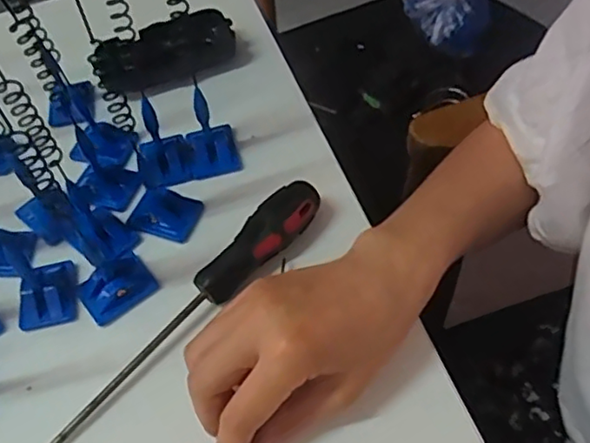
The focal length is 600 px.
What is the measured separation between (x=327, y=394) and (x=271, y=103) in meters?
0.248

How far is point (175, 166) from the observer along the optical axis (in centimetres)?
41.8

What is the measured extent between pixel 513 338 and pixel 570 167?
24.9 centimetres

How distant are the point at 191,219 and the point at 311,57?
2.118 ft

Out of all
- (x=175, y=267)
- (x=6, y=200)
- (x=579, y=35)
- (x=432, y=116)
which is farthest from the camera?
(x=432, y=116)

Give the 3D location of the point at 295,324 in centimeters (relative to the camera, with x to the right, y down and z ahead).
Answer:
(0.0, 4.7, 27.3)

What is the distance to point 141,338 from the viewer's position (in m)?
0.339

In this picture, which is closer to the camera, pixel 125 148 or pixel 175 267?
pixel 175 267

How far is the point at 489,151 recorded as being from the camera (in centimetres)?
41.4

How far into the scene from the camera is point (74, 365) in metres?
0.339

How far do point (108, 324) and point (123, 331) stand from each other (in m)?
0.012

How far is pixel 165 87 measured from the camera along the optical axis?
473 millimetres

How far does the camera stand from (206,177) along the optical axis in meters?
0.419

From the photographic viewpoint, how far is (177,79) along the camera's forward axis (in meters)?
0.479

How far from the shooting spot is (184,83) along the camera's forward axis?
47.8 centimetres

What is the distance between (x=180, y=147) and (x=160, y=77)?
8.4 cm

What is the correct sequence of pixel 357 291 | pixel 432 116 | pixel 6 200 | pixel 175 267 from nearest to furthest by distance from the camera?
pixel 357 291 < pixel 175 267 < pixel 6 200 < pixel 432 116

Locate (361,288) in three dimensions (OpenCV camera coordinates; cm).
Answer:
(3.3, 3.3, 29.9)

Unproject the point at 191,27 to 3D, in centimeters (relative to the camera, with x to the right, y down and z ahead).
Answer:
(-8.5, -15.8, 49.1)

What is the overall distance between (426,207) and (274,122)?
145 mm

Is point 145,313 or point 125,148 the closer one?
point 145,313

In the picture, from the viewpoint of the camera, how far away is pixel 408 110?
907mm

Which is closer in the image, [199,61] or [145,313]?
[145,313]
